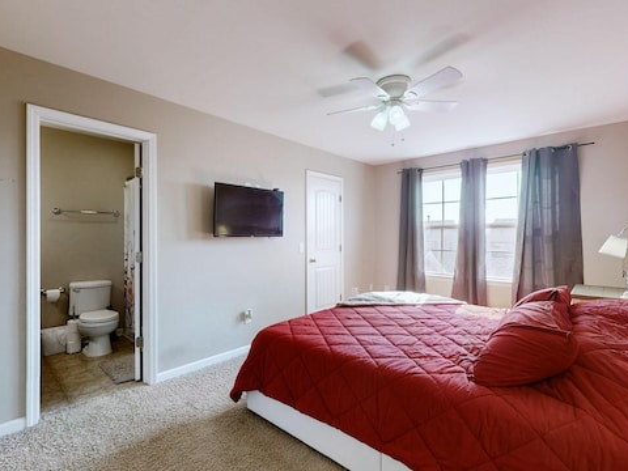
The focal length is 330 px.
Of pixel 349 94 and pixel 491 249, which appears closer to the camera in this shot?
pixel 349 94

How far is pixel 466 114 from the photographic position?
3250mm

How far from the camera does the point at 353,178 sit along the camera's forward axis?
5.08 m

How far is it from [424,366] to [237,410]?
1385 mm

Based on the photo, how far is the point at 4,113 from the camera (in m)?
1.95

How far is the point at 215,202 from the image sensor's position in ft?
9.97

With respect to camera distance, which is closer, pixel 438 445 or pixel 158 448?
pixel 438 445

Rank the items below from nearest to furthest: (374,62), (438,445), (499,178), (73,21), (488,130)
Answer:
(438,445), (73,21), (374,62), (488,130), (499,178)

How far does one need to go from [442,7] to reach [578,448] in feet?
6.40

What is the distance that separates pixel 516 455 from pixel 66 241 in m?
4.33

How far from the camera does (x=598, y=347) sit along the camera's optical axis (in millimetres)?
1534

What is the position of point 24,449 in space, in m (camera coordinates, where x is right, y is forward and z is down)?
(-1.69, 1.82, 1.24)

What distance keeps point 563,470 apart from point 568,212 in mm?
3418

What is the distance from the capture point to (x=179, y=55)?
2.11 metres

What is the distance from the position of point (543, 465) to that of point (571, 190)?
3.50 metres

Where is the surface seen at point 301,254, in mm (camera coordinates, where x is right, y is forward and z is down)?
(-175, 4144, 235)

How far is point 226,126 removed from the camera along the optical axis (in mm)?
3265

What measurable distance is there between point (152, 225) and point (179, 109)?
1067 millimetres

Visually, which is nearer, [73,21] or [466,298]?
[73,21]

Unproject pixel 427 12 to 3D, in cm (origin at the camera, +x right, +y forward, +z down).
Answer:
(57, 178, -115)

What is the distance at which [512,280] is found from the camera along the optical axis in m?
4.20

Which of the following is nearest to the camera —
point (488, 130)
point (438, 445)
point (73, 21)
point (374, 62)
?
point (438, 445)

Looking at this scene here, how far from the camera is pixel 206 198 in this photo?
10.1 ft
